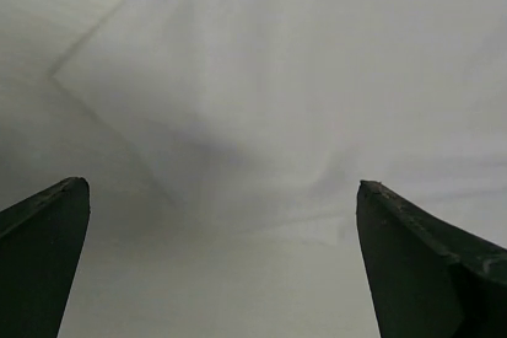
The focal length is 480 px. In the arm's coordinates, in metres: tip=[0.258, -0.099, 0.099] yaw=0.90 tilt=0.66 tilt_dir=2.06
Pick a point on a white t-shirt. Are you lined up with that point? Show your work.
White t-shirt: at (382, 21)
Going straight down, the gripper lands at: (173, 120)
Error right in the image ≈ 0.106 m
Error up in the image ≈ 0.045 m
Image right, in the arm's axes = (cos(yaw), sin(yaw)) = (cos(0.90), sin(0.90)) = (0.622, 0.783)
Image up, in the arm's axes = (-sin(yaw), cos(yaw)) = (-0.783, 0.622)
Move = error right × image right + error up × image up = 0.106 × (0.622, 0.783) + 0.045 × (-0.783, 0.622) = (0.031, 0.111) m
Goal = tip + move = (0.258, -0.099) + (0.031, 0.111) = (0.289, 0.012) m
Distance to move = √(0.031² + 0.111²) = 0.115 m
Lined up (within 0.02 m)? 0.115 ≥ 0.02, so no
